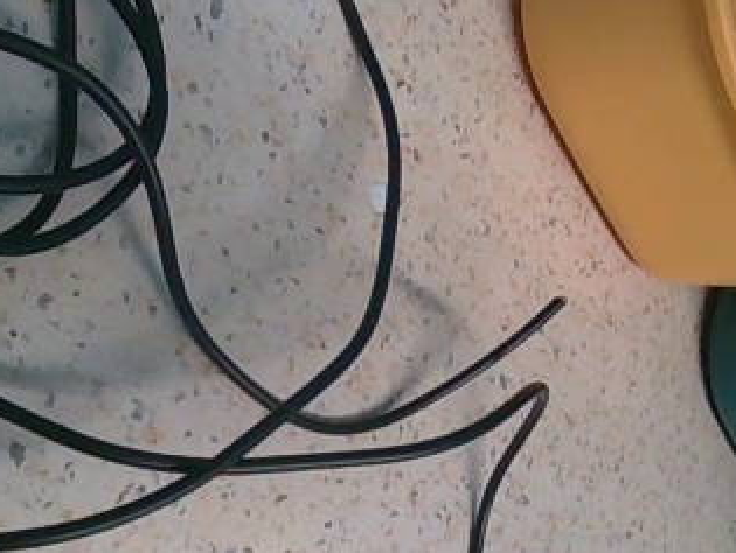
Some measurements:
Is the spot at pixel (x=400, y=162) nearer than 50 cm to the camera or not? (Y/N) Y
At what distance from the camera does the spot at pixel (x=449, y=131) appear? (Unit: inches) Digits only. 10.4
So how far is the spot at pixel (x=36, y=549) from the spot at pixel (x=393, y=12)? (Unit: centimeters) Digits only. 16.3
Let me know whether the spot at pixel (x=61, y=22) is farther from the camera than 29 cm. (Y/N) N
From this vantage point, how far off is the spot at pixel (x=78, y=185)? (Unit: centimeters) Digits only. 16.2
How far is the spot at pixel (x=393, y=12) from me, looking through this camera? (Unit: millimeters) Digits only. 248
